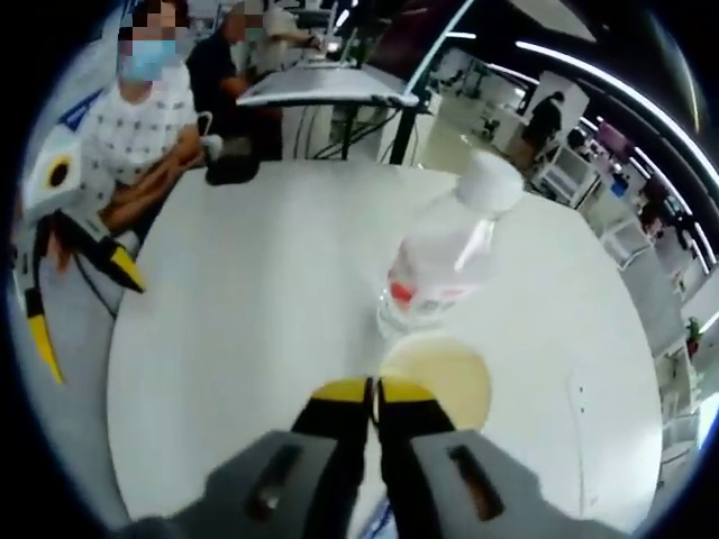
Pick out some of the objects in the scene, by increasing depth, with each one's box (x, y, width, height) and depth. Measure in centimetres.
- clear plastic bottle: [377, 152, 147, 187]; 12.4 cm
- black computer mouse: [206, 155, 54, 31]; 31.3 cm

